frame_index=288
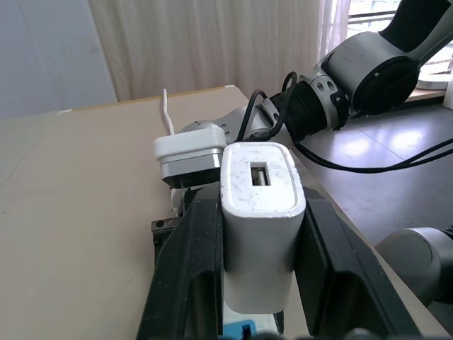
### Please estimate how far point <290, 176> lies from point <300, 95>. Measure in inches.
9 inches

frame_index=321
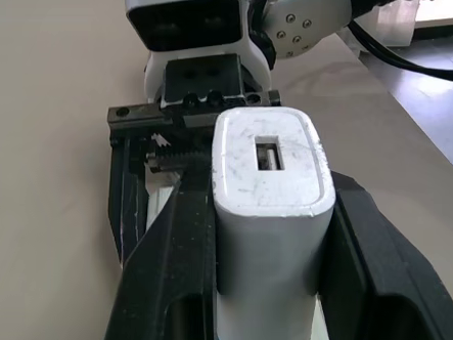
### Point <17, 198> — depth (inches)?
9 inches

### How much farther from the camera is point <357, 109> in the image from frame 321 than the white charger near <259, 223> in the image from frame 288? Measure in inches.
8 inches

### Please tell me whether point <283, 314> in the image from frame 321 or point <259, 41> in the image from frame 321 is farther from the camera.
Point <259, 41> in the image from frame 321

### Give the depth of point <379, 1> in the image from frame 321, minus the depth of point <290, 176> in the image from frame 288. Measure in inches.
7 inches

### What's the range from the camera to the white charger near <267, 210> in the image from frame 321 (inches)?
3 inches

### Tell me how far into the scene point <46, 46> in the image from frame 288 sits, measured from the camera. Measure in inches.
39 inches

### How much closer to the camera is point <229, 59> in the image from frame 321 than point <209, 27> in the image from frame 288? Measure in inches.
38 inches

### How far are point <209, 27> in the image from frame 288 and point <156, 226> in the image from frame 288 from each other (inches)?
44 inches

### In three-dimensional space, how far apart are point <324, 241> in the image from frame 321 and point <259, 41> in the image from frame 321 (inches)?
7 inches

